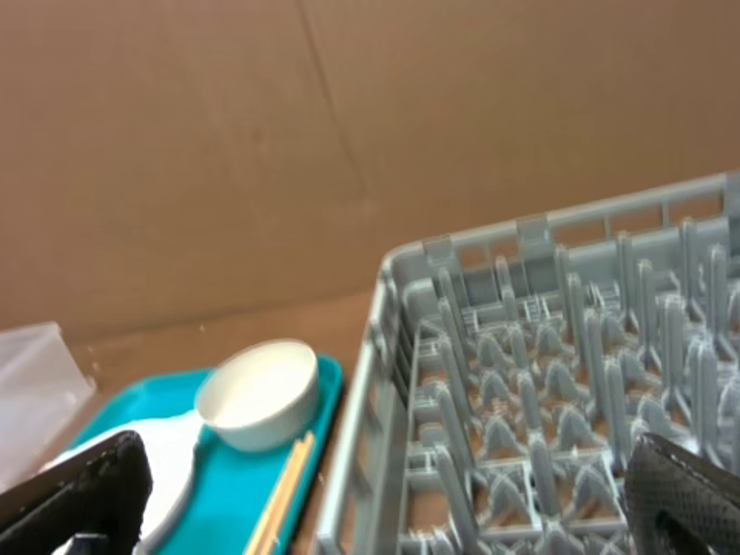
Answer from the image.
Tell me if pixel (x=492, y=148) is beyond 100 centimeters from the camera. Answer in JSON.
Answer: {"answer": false}
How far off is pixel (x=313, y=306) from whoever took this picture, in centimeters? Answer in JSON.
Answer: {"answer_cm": 70.0}
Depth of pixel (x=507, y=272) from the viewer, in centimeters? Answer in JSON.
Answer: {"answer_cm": 50.3}
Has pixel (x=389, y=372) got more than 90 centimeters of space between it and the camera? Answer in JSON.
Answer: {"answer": false}
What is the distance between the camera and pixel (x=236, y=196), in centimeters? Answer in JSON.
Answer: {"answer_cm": 65.7}
